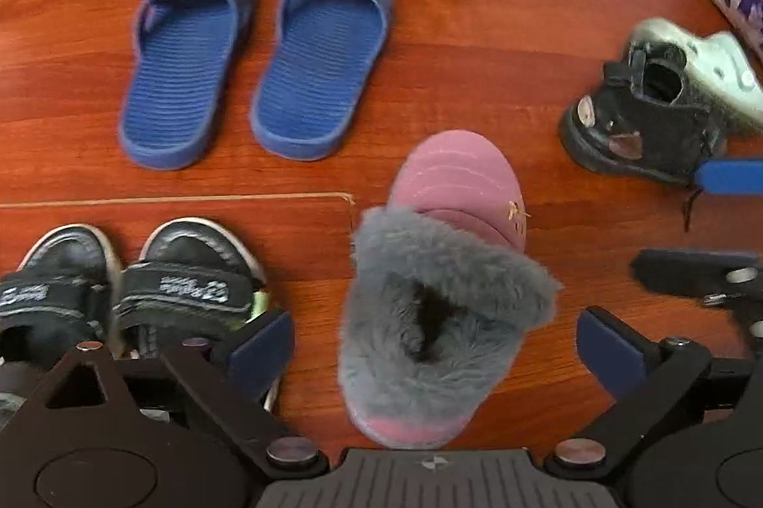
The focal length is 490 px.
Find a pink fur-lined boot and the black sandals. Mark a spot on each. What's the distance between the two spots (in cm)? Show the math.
Pink fur-lined boot: pixel (448, 289), depth ≈ 18.6 cm
Black sandals: pixel (122, 289), depth ≈ 19.5 cm
Offset in the image plane ≈ 15.5 cm
Depth offset = 19.5 - 18.6 = 0.9 cm
Distance = sqrt(offset in the image plane^2 + depth offset^2) = sqrt(15.5^2 + 0.9^2) = 15.5 cm
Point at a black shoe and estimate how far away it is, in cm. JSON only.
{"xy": [637, 120], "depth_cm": 30.9}
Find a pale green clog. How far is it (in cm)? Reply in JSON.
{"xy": [722, 74], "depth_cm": 36.0}
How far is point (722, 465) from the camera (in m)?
0.051
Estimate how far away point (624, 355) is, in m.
0.108
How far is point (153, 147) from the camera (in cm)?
25.9
